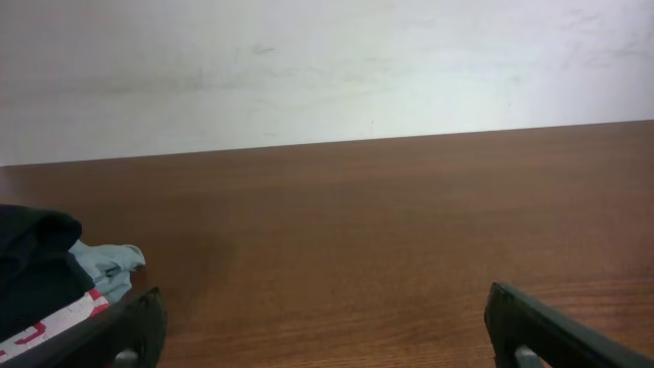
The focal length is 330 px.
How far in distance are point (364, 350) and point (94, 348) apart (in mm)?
233

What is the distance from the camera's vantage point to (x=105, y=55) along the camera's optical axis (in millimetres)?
528

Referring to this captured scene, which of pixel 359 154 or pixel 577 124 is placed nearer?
pixel 359 154

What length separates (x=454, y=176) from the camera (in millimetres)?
501

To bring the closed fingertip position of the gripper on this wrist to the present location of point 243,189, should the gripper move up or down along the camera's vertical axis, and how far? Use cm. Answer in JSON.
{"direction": "up", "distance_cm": 2.7}

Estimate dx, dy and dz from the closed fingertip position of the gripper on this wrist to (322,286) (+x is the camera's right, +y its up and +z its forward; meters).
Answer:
(-0.005, -0.065, 0.227)

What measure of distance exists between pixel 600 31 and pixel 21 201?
975 mm

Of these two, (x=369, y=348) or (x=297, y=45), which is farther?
(x=297, y=45)

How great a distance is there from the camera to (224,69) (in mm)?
552

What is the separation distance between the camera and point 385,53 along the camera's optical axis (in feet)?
1.845

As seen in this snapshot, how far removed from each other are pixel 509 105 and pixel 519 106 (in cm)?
2.1

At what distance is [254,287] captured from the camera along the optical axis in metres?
0.325

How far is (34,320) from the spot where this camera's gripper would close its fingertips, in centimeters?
21.6

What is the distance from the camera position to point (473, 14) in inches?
21.43

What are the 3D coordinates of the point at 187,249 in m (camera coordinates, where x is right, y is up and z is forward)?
(-0.160, -0.074, 0.377)

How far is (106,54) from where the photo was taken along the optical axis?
1.732 feet

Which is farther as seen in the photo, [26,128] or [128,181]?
[26,128]

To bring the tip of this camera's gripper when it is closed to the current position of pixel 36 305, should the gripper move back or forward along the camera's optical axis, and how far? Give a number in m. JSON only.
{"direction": "forward", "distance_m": 0.107}

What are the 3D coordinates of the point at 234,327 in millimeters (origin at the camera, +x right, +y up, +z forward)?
(-81, -124, 286)

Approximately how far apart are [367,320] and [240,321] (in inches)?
4.39

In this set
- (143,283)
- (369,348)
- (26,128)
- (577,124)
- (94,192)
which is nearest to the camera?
(369,348)

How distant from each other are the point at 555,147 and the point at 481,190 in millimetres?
221

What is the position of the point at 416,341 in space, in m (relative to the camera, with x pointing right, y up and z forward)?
(0.072, -0.128, 0.269)

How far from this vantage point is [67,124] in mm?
574

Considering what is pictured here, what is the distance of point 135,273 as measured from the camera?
13.69 inches

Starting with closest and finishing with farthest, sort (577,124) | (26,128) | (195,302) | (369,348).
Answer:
(369,348) → (195,302) → (26,128) → (577,124)

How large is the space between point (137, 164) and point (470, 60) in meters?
0.613
